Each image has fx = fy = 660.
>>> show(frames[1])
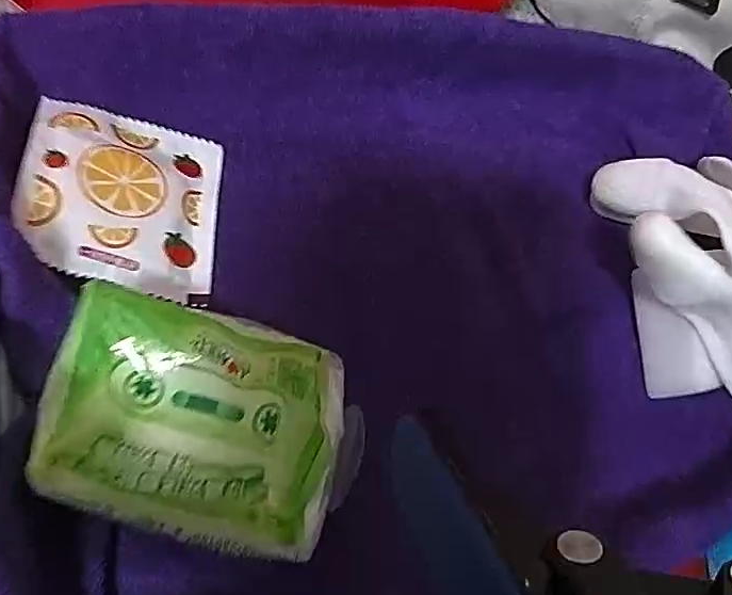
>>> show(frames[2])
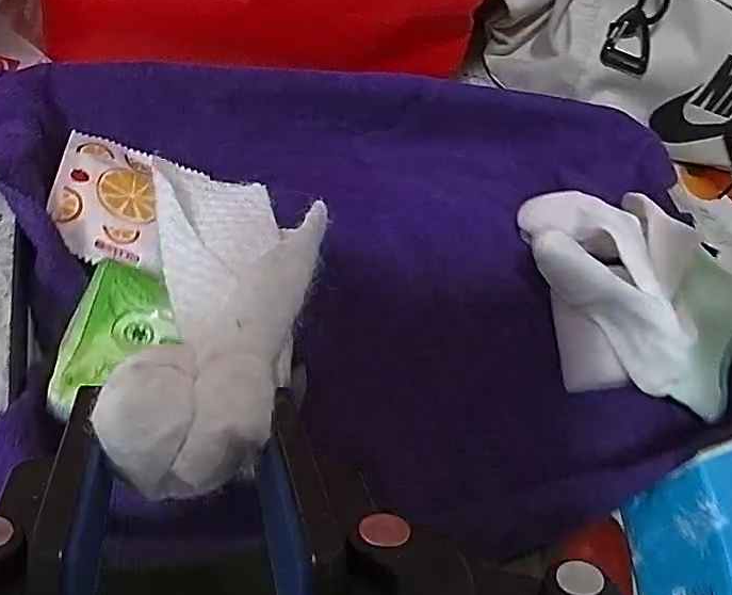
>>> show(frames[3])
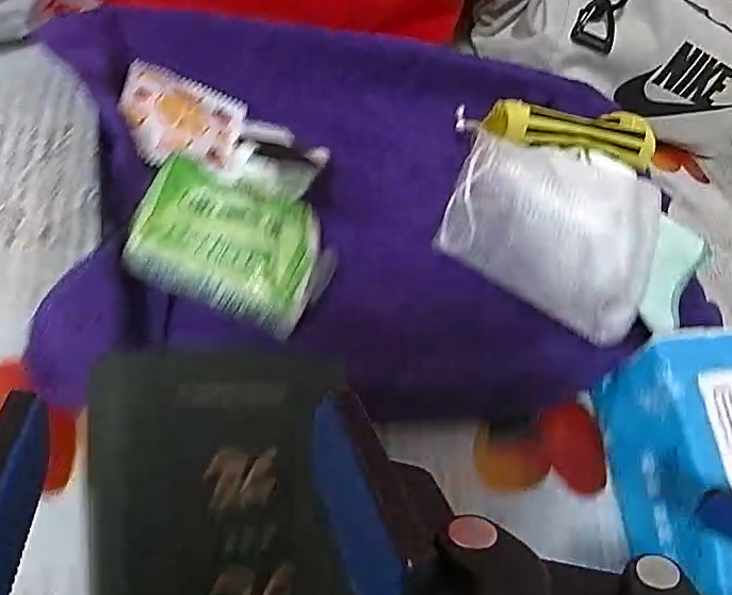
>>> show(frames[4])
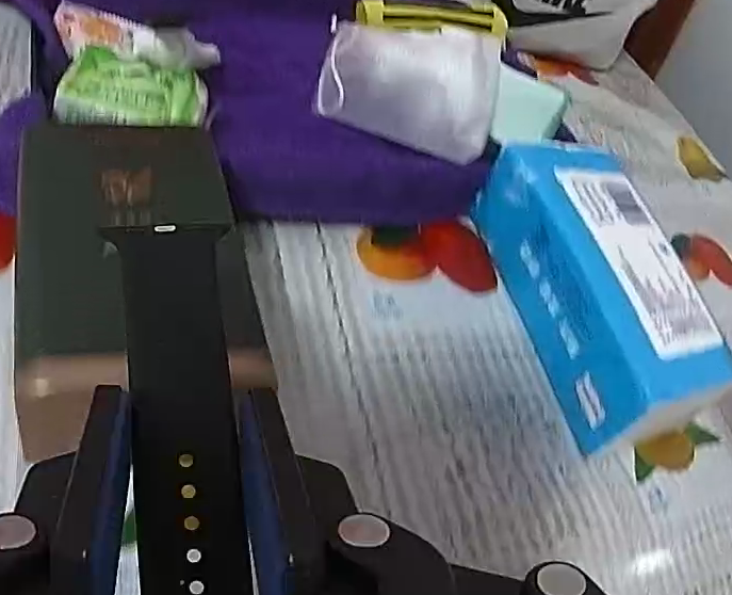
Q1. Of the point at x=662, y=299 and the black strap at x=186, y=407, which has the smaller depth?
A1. black strap at x=186, y=407

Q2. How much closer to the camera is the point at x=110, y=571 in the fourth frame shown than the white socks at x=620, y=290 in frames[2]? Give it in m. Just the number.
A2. 0.170

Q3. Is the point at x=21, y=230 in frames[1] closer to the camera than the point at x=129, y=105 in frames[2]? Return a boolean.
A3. true

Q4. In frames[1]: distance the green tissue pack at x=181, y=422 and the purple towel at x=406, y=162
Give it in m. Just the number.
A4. 0.139

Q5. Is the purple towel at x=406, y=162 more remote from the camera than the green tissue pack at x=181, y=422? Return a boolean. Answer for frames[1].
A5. true

